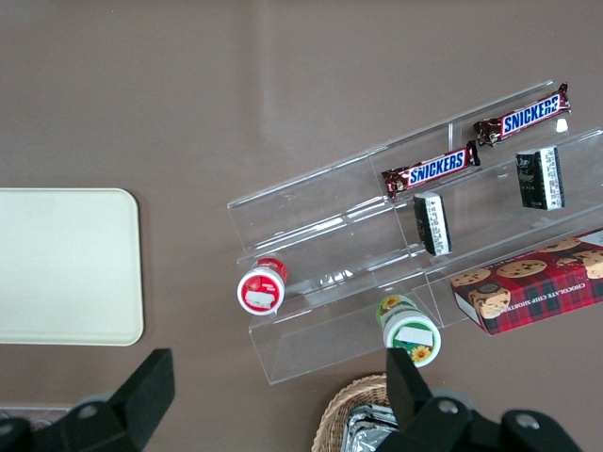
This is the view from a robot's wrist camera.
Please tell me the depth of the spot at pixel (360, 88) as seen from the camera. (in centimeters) around 54.2cm
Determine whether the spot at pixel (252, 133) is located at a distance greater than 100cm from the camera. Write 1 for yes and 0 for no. 0
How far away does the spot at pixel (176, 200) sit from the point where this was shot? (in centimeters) around 57.3cm
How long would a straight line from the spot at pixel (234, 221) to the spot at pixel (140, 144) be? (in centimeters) around 18.2cm
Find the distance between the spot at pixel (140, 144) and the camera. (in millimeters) around 566mm
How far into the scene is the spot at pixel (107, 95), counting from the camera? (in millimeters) around 561mm
